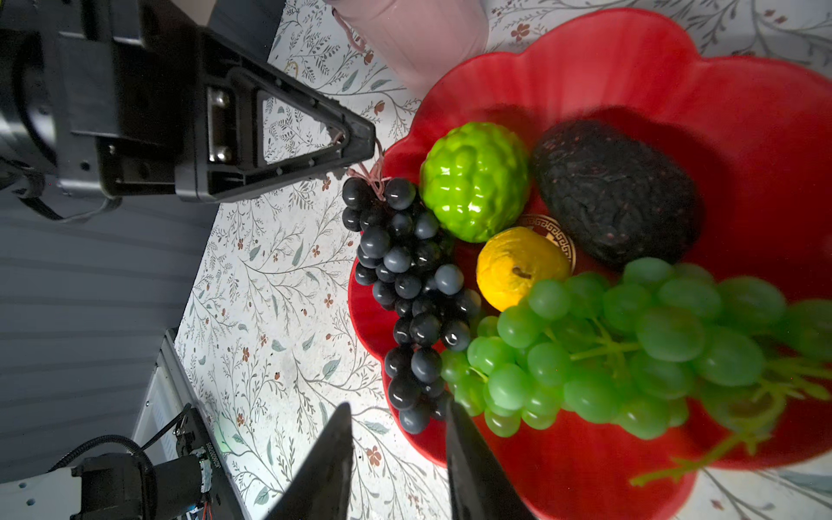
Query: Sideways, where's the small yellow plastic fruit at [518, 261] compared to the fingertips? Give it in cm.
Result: 6.4 centimeters right
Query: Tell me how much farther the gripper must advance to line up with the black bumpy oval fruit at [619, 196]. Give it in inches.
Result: 2.7 inches
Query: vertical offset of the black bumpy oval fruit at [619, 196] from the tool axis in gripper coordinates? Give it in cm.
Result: 4.9 centimeters up
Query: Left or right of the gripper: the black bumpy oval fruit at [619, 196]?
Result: right
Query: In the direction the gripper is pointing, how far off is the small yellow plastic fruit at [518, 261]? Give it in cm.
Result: 7.4 centimeters
